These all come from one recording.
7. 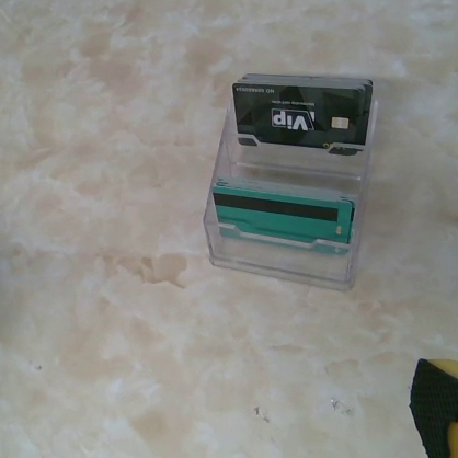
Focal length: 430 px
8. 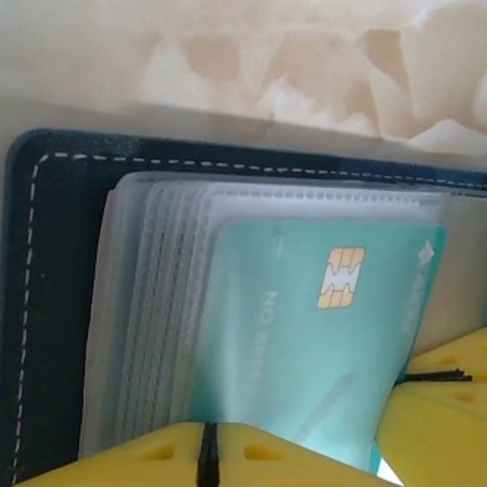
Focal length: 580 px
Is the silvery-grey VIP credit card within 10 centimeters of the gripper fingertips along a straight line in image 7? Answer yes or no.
No
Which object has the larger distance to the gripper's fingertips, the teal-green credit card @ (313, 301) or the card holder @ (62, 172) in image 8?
card holder
